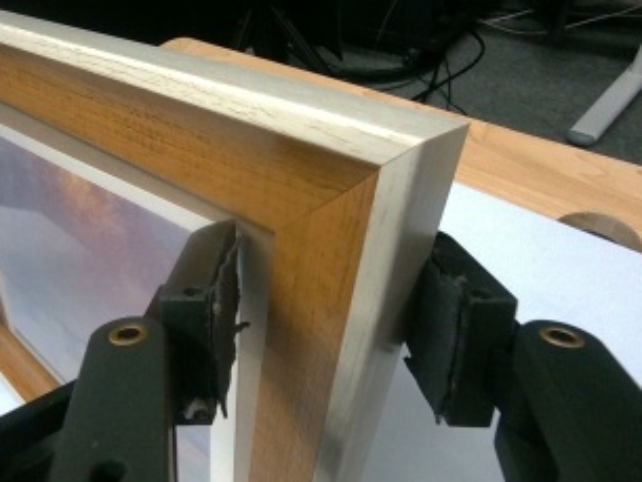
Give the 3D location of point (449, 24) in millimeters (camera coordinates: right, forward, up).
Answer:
(427, 1585, 730)

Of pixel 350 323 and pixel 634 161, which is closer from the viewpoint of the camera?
pixel 350 323

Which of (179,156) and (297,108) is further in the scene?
(179,156)

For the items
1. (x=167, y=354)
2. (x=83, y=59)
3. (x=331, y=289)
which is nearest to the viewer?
(x=167, y=354)

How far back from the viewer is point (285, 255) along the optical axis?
0.286 ft

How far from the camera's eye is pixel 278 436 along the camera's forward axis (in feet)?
0.32

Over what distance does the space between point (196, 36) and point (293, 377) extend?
1514 mm

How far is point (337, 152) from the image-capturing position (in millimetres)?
73

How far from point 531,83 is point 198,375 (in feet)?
5.39

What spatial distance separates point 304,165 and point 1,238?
198 mm

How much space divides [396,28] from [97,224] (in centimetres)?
151.7

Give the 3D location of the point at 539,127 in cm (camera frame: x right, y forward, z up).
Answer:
(60.2, 133.7, 31.6)

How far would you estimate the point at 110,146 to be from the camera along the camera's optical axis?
0.12 metres

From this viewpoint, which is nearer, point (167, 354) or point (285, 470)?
point (167, 354)

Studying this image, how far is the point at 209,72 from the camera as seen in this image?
90mm

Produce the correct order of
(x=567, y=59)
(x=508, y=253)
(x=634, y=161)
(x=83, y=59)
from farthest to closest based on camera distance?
(x=567, y=59) > (x=634, y=161) > (x=508, y=253) > (x=83, y=59)

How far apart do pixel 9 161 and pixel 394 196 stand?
17.8 cm

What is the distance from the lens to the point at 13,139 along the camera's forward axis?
169 millimetres

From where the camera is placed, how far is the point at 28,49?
120 millimetres

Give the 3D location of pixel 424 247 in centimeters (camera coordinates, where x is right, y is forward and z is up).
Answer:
(1.8, 8.4, -0.1)

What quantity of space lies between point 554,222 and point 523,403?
0.849 feet

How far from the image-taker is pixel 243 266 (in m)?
0.10

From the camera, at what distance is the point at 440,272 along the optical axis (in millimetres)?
83
